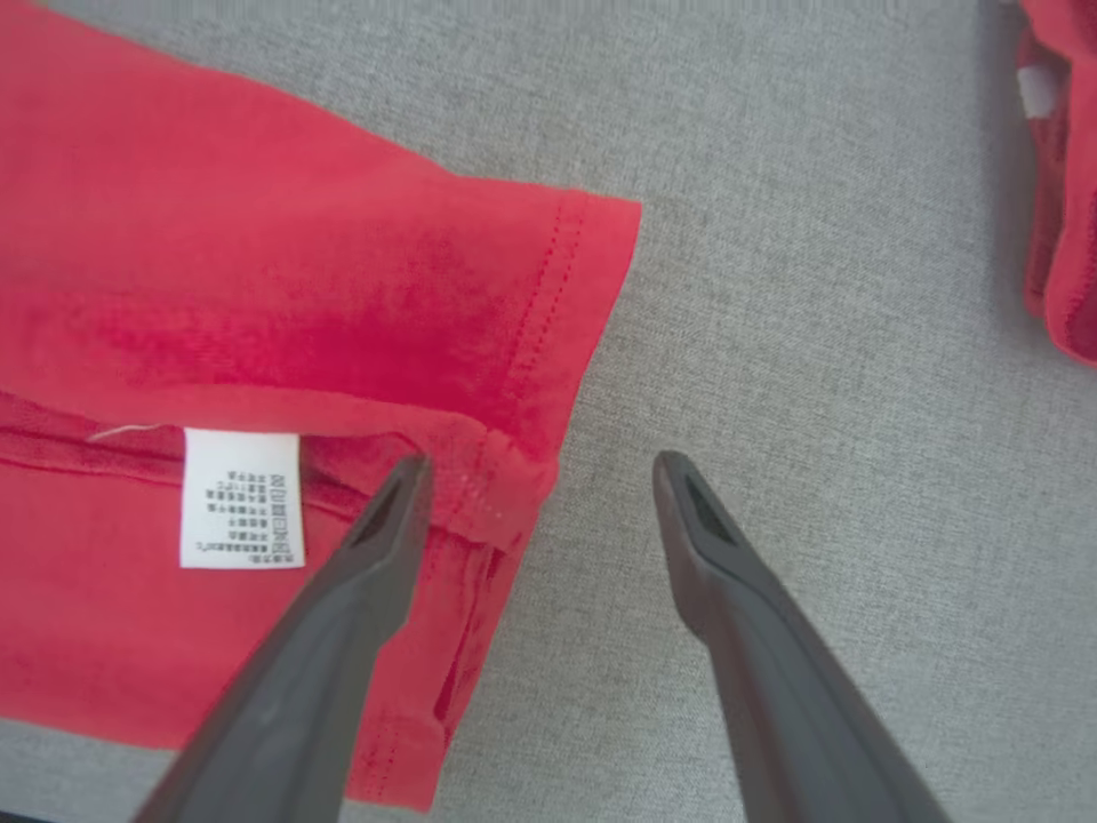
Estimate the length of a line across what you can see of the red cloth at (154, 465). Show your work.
Actual size ≈ 15.6 cm
Opposite edges: (93, 734), (242, 79)
Apparent size = √((242 - 93)² + (734 - 79)²) = 672 px
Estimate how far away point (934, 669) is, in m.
0.17
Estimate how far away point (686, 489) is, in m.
0.10
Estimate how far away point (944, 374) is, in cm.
16.4
